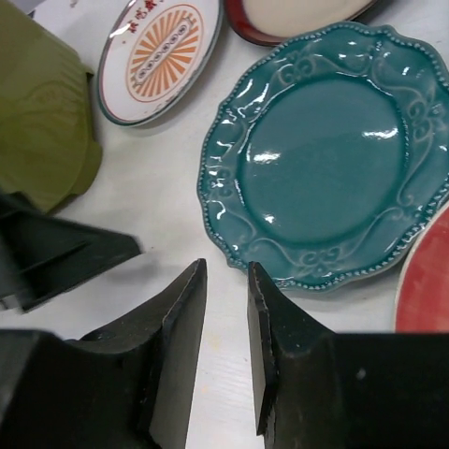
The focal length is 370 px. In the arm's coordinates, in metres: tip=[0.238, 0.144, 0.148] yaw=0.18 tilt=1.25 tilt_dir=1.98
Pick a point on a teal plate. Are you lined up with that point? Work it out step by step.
Teal plate: at (336, 150)
Where the gripper would land if lowered vertically: (342, 300)
Offset right in the image ≈ 0.009 m
Offset up in the image ≈ 0.108 m
Image right, in the arm's axes = (cos(yaw), sin(yaw)) = (cos(0.18), sin(0.18)) = (0.984, 0.179)
Image up, in the arm's axes = (-sin(yaw), cos(yaw)) = (-0.179, 0.984)
Move = offset right × image right + offset up × image up = 0.009 × (0.984, 0.179) + 0.108 × (-0.179, 0.984) = (-0.010, 0.108) m
Goal = tip + move = (0.238, 0.144) + (-0.010, 0.108) = (0.228, 0.252) m
Length of the move = √((-0.010)² + 0.108²) = 0.108 m
Lined up (within 0.02 m)? 0.108 ≥ 0.02, so no
